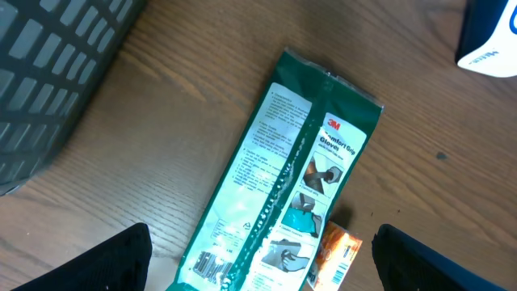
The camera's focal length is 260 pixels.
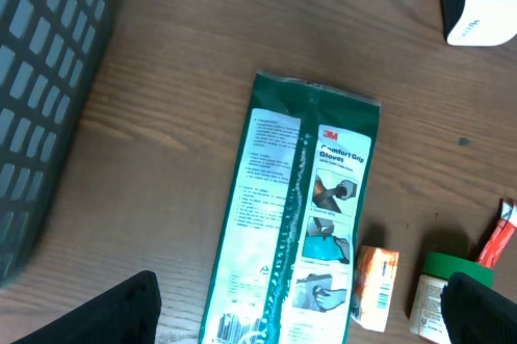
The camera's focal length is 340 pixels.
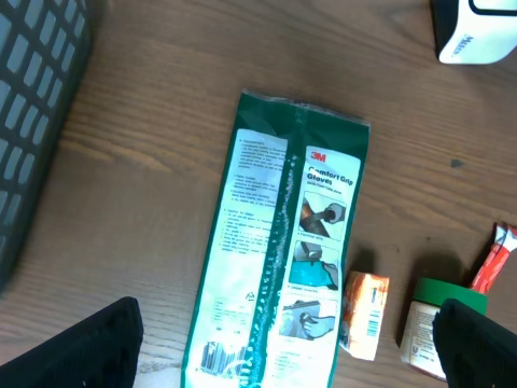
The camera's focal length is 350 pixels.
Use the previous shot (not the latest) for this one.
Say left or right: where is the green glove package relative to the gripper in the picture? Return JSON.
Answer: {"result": "left"}
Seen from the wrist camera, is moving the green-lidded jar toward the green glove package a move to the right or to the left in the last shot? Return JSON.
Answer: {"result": "left"}
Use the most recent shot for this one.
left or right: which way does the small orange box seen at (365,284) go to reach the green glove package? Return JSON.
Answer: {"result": "left"}
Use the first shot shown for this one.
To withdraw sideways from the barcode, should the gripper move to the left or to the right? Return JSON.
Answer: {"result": "right"}
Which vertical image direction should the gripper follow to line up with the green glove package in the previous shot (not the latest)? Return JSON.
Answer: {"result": "down"}
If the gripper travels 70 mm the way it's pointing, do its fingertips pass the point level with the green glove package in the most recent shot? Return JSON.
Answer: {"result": false}
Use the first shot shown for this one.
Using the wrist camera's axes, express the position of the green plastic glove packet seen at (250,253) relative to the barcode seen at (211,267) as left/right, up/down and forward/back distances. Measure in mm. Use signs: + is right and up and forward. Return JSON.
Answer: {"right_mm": 42, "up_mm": 15, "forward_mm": 0}
